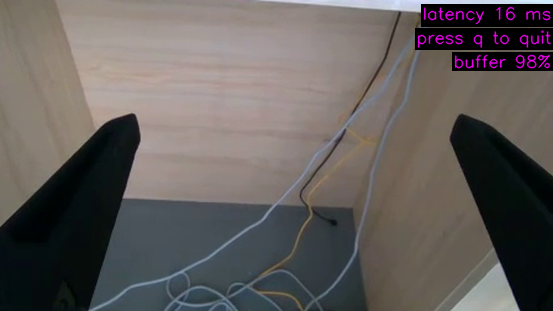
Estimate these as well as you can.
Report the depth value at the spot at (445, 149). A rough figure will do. 75 cm
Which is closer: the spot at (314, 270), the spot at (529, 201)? the spot at (529, 201)
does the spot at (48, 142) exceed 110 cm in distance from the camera nope
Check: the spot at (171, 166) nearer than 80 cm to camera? nope
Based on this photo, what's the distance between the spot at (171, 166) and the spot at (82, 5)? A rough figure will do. 50 cm
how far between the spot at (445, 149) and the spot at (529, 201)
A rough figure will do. 69 cm
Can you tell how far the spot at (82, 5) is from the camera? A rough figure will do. 81 cm
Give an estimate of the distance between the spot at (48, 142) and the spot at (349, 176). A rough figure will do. 78 cm
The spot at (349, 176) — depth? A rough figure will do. 120 cm
